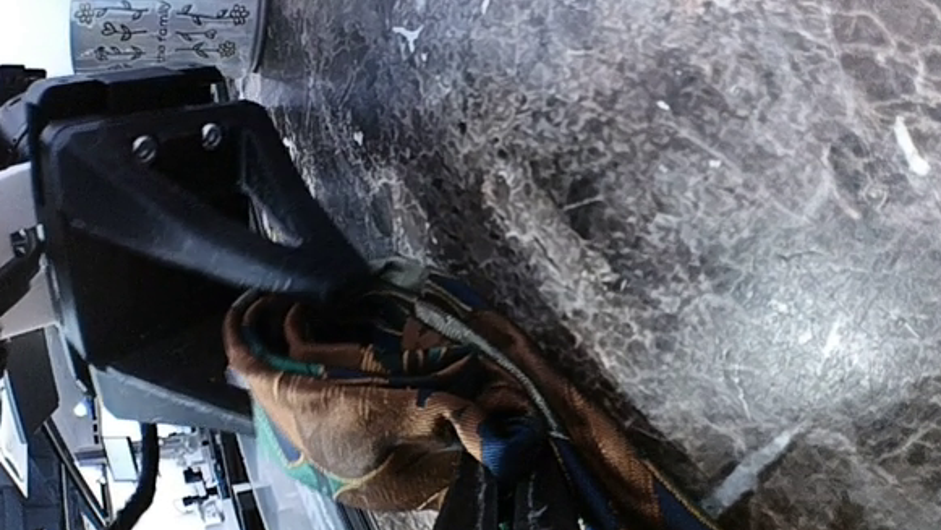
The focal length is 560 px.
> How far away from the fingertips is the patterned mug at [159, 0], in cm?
29.5 centimetres.
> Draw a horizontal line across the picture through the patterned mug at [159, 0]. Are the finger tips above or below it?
Below.
